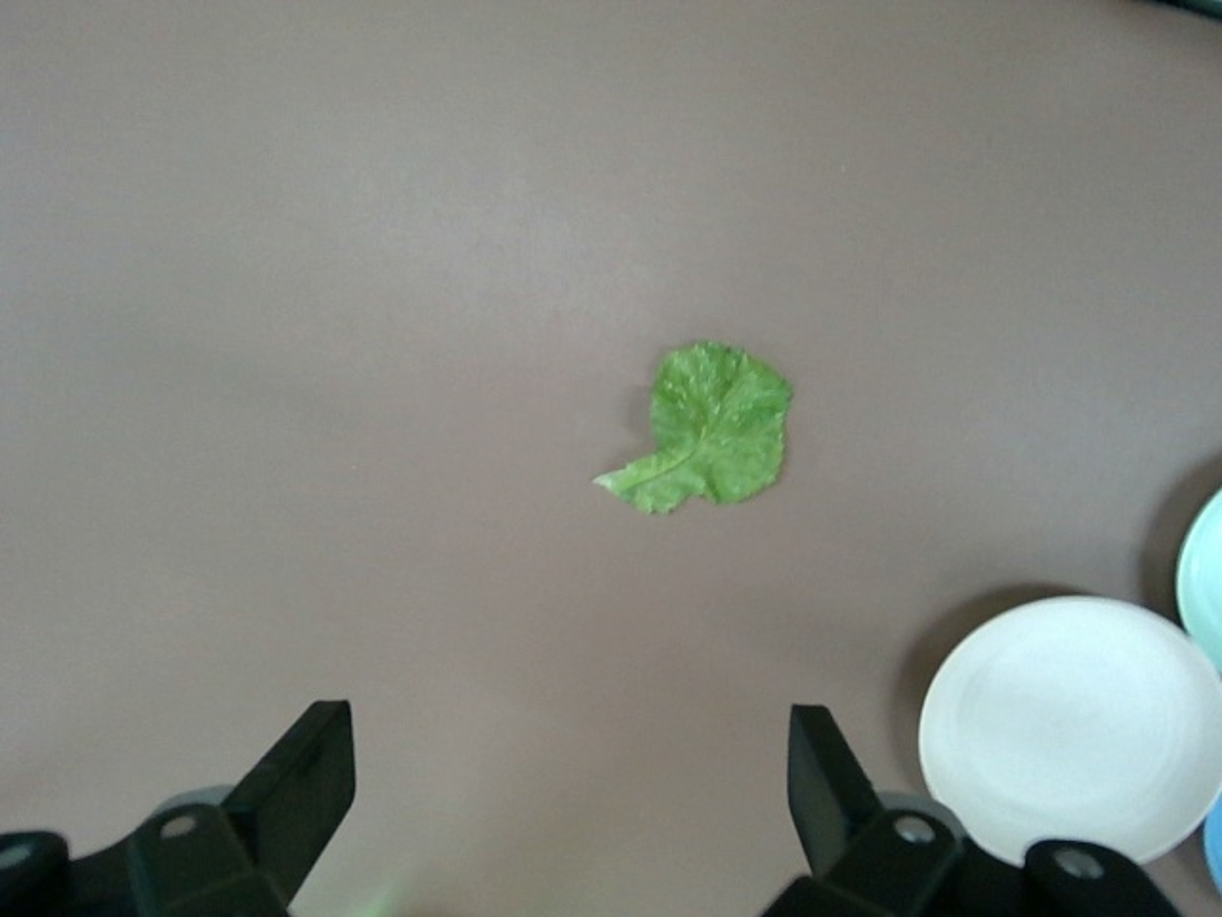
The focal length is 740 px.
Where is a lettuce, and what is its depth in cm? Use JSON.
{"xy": [705, 426], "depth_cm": 59.6}
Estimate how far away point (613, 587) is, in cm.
63.2
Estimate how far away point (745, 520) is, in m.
0.61
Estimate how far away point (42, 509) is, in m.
0.70
